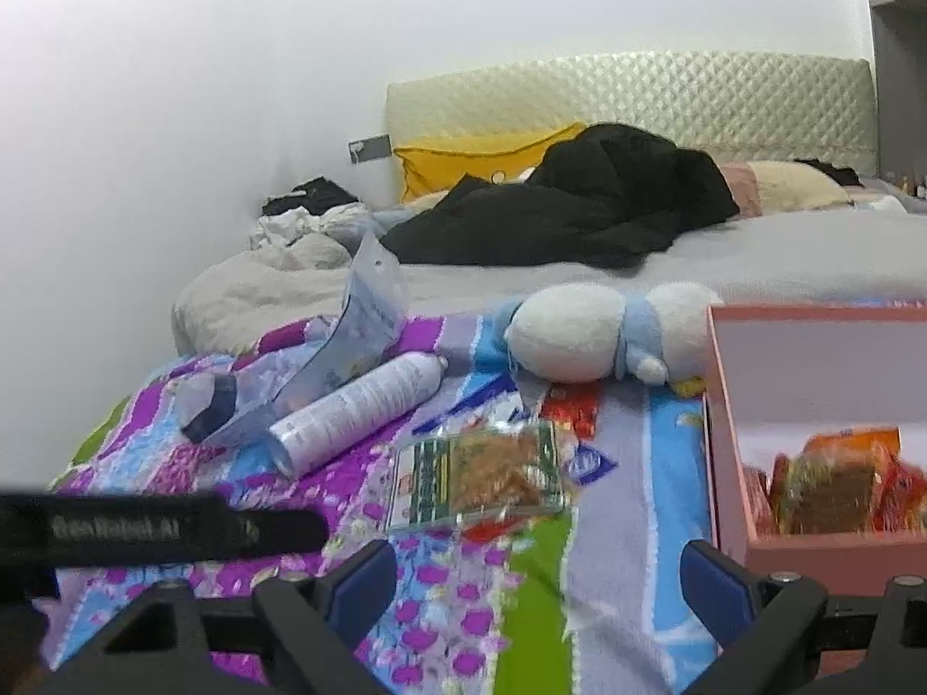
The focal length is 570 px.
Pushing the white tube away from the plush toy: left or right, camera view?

left

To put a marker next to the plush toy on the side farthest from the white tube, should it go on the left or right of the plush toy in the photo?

right

